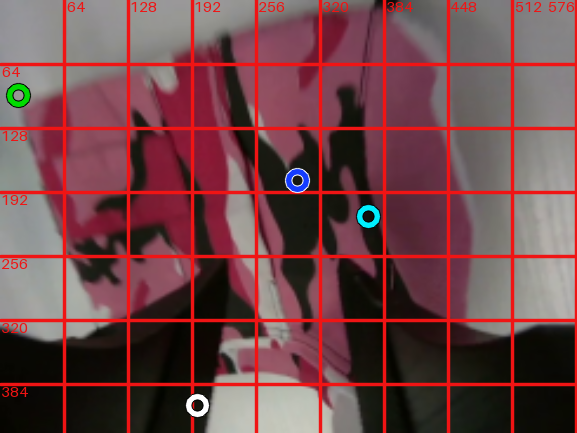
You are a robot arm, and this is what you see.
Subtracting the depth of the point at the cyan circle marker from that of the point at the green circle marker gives 20.6 cm.
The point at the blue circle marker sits 22.0 cm from the camera.
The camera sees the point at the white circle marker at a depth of 10.1 cm.
